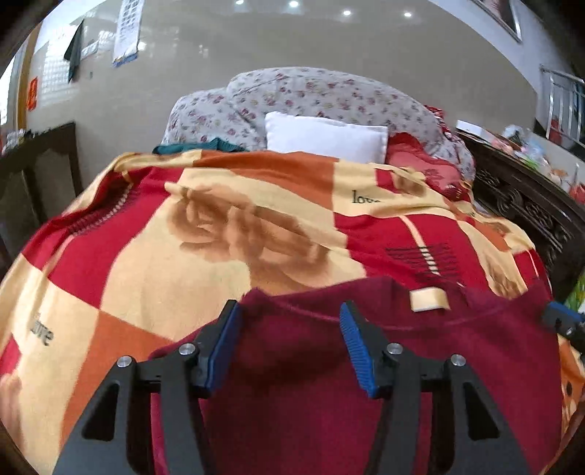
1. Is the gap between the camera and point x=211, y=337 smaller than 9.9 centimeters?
yes
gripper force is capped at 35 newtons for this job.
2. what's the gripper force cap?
it's capped at 35 newtons.
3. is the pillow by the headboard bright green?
no, it's white.
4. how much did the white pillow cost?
there's no way to tell the pillow's price from this photo.
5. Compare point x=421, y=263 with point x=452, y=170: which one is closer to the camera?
Point x=421, y=263 is nearer the lens.
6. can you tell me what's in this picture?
it shows a bed with a patterned orange, red and cream cover, a dark red cloth bunched up in front, a white pillow near a padded floral headboard, and black gripper fingers along the bottom.
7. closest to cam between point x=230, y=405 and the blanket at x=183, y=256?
Pretty sure it's point x=230, y=405.
